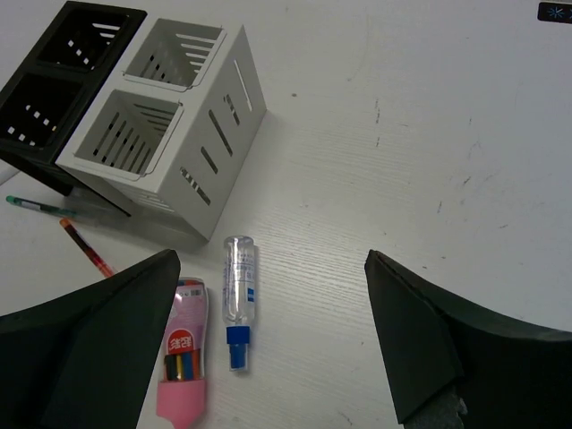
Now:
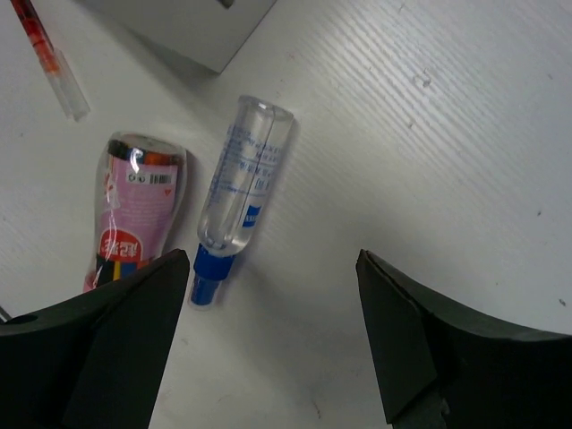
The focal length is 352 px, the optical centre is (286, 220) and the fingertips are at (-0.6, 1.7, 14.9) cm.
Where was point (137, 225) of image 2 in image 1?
[188, 323]
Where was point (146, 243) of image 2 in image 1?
[195, 335]
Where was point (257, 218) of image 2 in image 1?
[254, 298]
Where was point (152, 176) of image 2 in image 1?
[191, 291]
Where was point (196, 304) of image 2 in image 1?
[235, 368]
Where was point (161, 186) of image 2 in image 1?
[197, 297]
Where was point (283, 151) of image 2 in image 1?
[254, 260]
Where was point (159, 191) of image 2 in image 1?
[196, 300]
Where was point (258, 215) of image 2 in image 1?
[254, 296]
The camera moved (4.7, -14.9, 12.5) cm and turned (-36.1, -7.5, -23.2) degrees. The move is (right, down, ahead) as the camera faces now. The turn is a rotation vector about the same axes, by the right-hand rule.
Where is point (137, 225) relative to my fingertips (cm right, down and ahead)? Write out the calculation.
In image 1: (188, 323)
Lens distortion: small
With the camera's turn undone = (188, 323) rotated by (36.1, 7.5, 23.2) degrees = (246, 60)
Shift in y = 60 - 225 = -165 px
Pixels from centre = 60 - 220 = -160 px
Depth = (focal length · move down - pixels from centre · move ahead) / shift = (352 · (-14.9) - (-160) · 12.5) / (-165) = (-5244.8 - (-2000)) / (-165) = -3244.8 / (-165) = 19.7 cm
Right of the camera = (x - centre x) · depth / focal length = (137 - 286) · 19.7 / 352 = -8.3 cm
Down from the camera = (y - centre y) · depth / focal length = (225 - 220) · 19.7 / 352 = 0.3 cm
Offset = (right, down, depth) - fingertips = (-8.3, 0.3, 19.7) - (-0.6, 1.7, 14.9) = (-7.7, -1.4, 4.8) cm
Is that point where the fingertips would close? no
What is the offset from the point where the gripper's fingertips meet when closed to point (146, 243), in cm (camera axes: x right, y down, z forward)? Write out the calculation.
In image 1: (195, 335)
Lens distortion: small
With the camera's turn undone = (195, 335) rotated by (36.1, 7.5, 23.2) degrees = (250, 75)
Shift in y = 75 - 243 = -168 px
Pixels from centre = 75 - 220 = -145 px
Depth = (focal length · move down - pixels from centre · move ahead) / shift = (352 · (-14.9) - (-145) · 12.5) / (-168) = (-5244.8 - (-1812.5)) / (-168) = -3432.3 / (-168) = 20.4 cm
Right of the camera = (x - centre x) · depth / focal length = (146 - 286) · 20.4 / 352 = -8.1 cm
Down from the camera = (y - centre y) · depth / focal length = (243 - 220) · 20.4 / 352 = 1.3 cm
Offset = (right, down, depth) - fingertips = (-8.1, 1.3, 20.4) - (-0.6, 1.7, 14.9) = (-7.5, -0.4, 5.5) cm
Is that point where the fingertips would close? no
